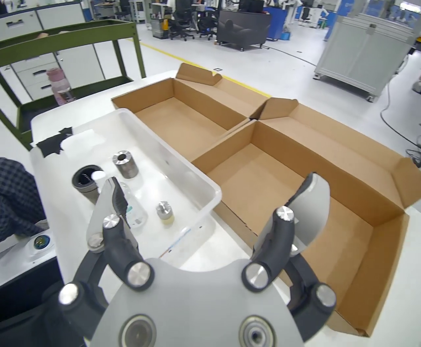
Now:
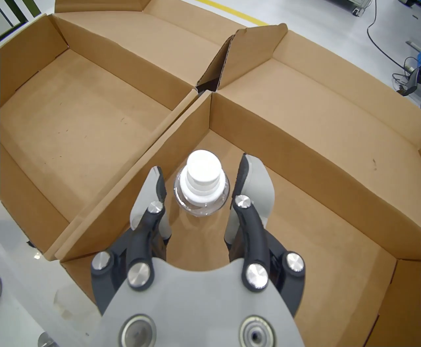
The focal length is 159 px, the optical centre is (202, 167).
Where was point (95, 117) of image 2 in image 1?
[187, 129]
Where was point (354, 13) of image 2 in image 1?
[368, 99]
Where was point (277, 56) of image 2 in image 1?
[292, 115]
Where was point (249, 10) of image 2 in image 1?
[276, 93]
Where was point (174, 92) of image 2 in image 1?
[235, 121]
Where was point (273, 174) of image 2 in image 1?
[286, 170]
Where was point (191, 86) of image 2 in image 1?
[245, 117]
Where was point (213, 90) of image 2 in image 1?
[257, 120]
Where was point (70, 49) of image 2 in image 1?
[174, 97]
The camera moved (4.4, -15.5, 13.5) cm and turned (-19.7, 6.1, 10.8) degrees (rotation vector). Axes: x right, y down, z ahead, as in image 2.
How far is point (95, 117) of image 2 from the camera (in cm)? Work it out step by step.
Same point in image 1: (187, 129)
Lens distortion: small
Without the rotation = (187, 129) rotated by (19.7, -6.1, -10.8) degrees = (152, 68)
Parallax in x = 152 - 95 = 57 px
Pixels from centre = 152 - 202 = -50 px
Depth = (focal length × move right - pixels from centre × move ahead) / parallax = (159 × 4.4 - (-50) × 13.5) / 57 = (699.6 - (-675)) / 57 = 1374.6 / 57 = 24.1 cm
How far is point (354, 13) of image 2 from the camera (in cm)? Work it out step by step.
Same point in image 1: (368, 99)
Lens distortion: too large to triangulate
Depth ≈ 154.0 cm
